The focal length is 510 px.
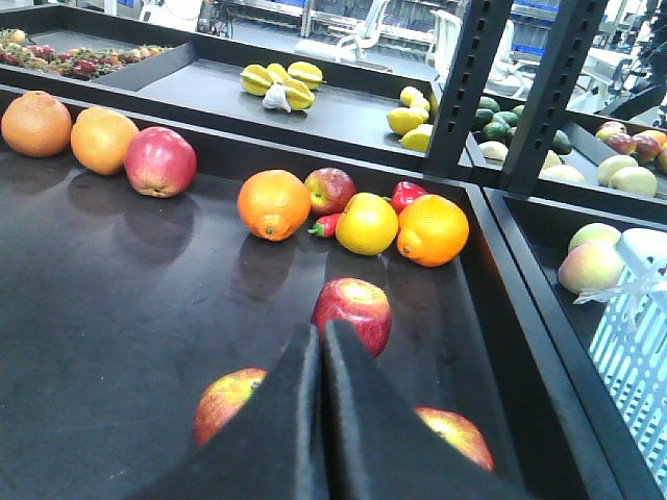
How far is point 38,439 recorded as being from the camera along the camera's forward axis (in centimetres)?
37.4

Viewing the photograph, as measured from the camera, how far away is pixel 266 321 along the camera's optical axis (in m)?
0.54

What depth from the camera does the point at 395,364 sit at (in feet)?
1.70

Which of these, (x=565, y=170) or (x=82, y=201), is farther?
(x=565, y=170)

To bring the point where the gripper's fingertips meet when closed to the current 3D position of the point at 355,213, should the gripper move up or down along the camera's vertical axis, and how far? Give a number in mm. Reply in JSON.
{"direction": "up", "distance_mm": 51}

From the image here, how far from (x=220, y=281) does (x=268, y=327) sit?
0.302 ft

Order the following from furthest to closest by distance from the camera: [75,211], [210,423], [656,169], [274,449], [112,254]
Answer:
[656,169] > [75,211] > [112,254] > [210,423] > [274,449]

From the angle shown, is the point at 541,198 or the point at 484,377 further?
the point at 541,198

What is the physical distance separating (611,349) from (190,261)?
46.1cm

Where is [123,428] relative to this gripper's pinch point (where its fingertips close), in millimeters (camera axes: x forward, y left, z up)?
(274, 149, -121)

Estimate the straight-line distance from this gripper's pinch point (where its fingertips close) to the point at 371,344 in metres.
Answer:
0.36

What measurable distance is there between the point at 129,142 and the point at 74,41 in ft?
3.24

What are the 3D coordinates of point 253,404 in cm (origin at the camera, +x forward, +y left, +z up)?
(8.2, 1.0, -2.8)

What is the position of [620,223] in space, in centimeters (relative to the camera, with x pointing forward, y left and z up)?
(80.2, -46.4, 0.9)

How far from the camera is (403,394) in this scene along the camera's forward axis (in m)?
0.48

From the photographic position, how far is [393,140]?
1.20 meters

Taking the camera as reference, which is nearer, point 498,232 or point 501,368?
point 501,368

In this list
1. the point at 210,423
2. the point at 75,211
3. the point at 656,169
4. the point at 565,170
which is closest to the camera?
the point at 210,423

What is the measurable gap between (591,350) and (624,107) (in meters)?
2.27

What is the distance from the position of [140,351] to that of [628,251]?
0.47 metres

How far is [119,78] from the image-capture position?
1128 mm

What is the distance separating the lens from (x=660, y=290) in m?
0.42

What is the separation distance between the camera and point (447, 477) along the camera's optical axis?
6.2 centimetres

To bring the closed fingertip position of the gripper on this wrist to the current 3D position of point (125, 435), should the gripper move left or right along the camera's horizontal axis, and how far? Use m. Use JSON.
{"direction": "left", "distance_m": 0.145}

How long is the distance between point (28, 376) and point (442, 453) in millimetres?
443

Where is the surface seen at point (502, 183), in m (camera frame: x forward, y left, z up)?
(0.867, -0.307, 0.076)

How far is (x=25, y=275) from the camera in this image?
1.760 feet
